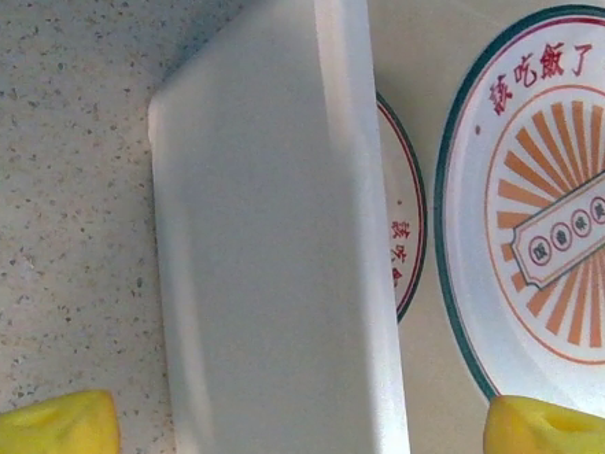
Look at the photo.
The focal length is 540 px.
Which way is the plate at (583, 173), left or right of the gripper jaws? Right, as far as I can tell.
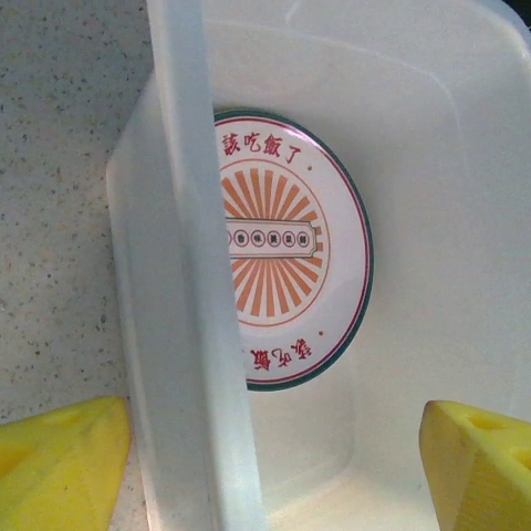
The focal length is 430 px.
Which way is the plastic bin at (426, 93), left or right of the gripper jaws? Right, as far as I can tell.
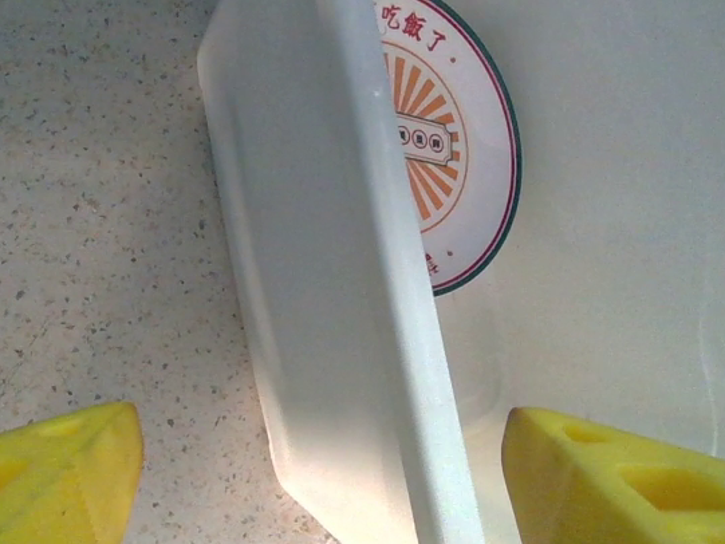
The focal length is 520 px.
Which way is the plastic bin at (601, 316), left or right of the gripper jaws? Right, as far as I can tell.
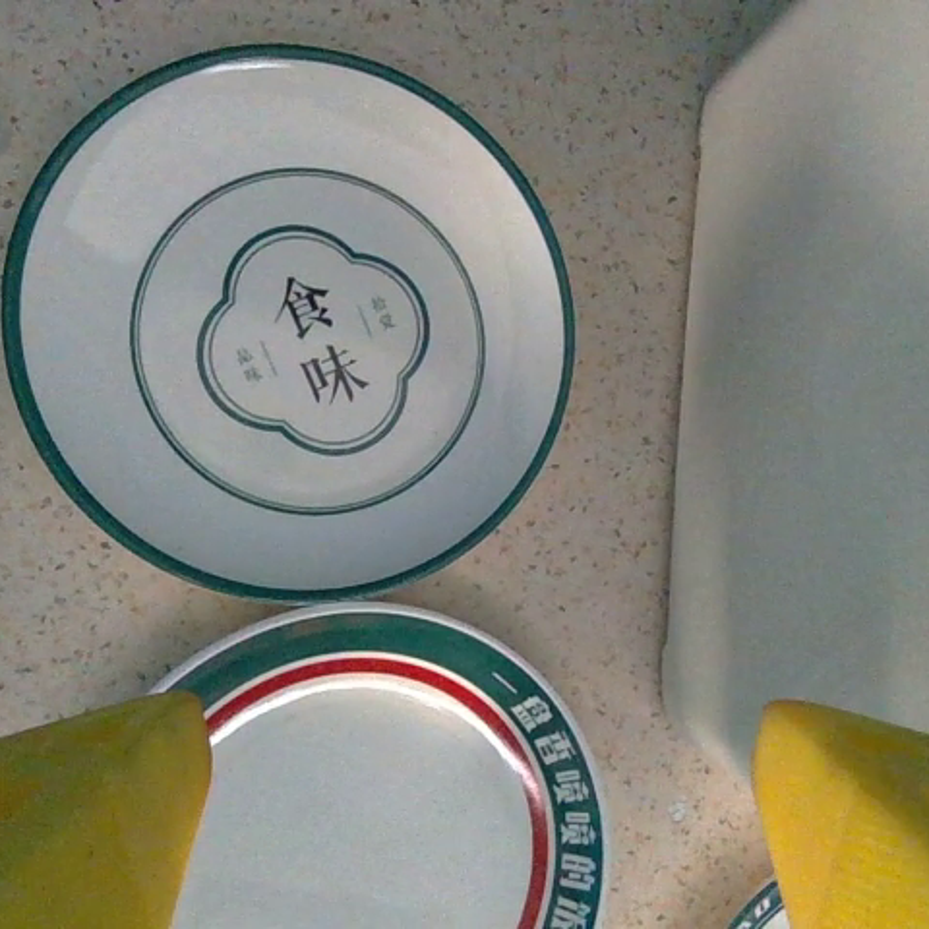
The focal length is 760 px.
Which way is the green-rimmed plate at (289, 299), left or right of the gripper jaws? Left, as far as I can tell.
